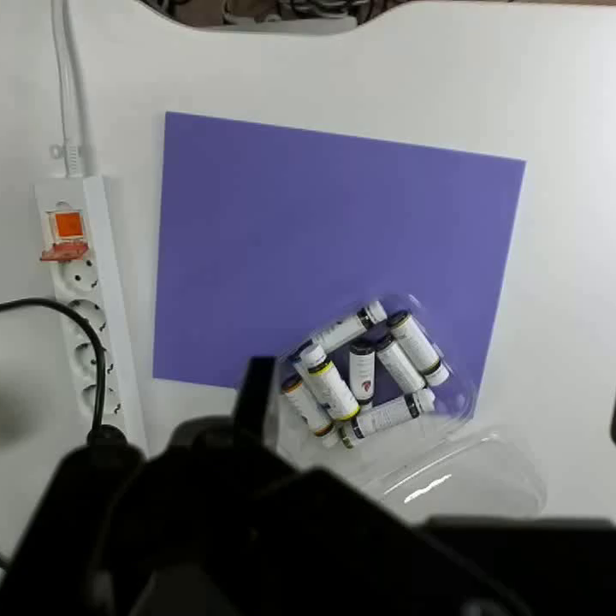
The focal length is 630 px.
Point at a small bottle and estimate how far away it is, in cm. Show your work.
Location: (407, 377)
Edge pixels: (380, 339), (416, 390)
Apparent size = sqrt((416 - 380)**2 + (390 - 339)**2) = 62 px
Actual size ~ 6.0 cm
Depth = focal length * actual size / apparent size = 630 * 6.0 / 62 = 61.0 cm
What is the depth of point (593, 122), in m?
0.55
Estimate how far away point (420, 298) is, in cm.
60.0
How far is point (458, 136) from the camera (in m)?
0.56
